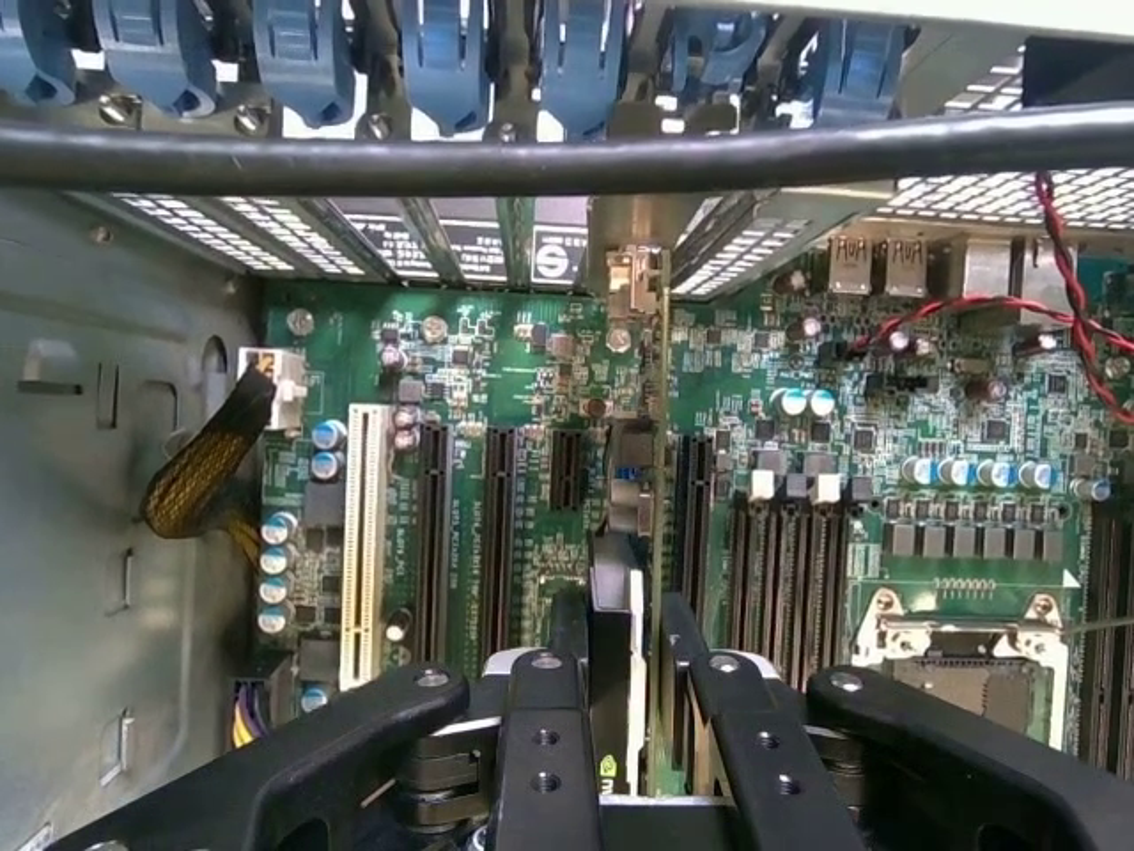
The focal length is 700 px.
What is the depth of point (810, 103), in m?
0.11
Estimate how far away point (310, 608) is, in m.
0.22
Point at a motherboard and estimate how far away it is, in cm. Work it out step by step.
Position in the image: (883, 506)
Edges: (265, 479), (1093, 521)
Apparent size = sqrt((1093 - 265)**2 + (521 - 479)**2) = 829 px
Real size ~ 27.4 cm
Depth = focal length * real size / apparent size = 700 * 27.4 / 829 = 23.1 cm
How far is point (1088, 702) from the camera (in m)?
0.23
